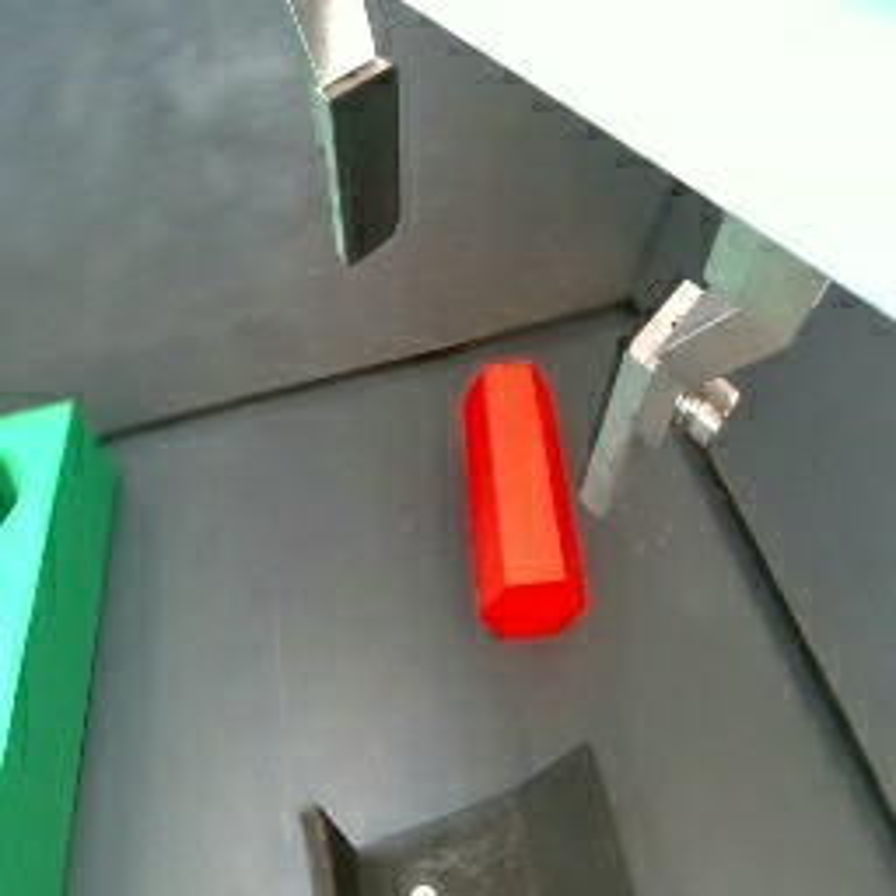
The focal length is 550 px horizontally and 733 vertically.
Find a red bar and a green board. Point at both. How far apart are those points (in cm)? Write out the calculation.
Red bar: pixel (526, 561), depth ≈ 24.4 cm
Green board: pixel (57, 488), depth ≈ 27.4 cm
Difference in the image plane ≈ 23.2 cm
Depth difference = 27.4 − 24.4 = 3.0 cm
Straight-line distance = √(difference in the image plane² + depth difference²) = √(23.2² + 3.0²) = 23.4 cm
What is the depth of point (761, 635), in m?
0.269
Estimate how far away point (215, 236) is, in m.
0.332
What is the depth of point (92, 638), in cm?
28.2
